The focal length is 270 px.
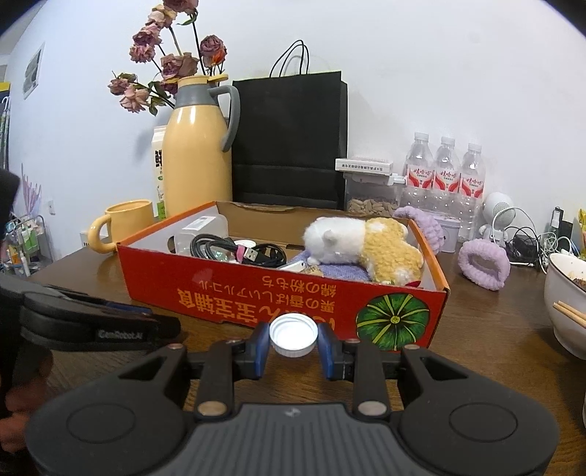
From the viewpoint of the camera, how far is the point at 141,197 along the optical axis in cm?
83.8

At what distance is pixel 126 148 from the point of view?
0.785 m

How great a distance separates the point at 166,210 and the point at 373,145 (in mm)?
471

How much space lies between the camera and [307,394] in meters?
0.184

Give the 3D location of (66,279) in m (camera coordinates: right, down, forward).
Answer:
(-0.364, 0.024, 0.323)

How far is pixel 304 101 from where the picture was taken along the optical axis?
1.552 feet

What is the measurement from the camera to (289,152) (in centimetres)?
52.5

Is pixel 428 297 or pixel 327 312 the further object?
pixel 327 312

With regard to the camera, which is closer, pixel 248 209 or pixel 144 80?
pixel 248 209

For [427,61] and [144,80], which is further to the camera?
[144,80]

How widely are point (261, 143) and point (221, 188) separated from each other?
0.477 ft

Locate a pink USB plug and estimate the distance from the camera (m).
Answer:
(237, 252), 0.329 m

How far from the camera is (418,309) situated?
0.632ft

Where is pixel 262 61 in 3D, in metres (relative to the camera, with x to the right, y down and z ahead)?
(-0.081, -0.518, 0.551)

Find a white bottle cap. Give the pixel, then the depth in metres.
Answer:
[293, 335], 0.141 metres

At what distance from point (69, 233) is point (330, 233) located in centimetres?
151.5

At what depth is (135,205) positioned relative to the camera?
0.469 meters

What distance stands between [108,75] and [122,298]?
102.5 cm

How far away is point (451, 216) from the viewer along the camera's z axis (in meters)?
0.471
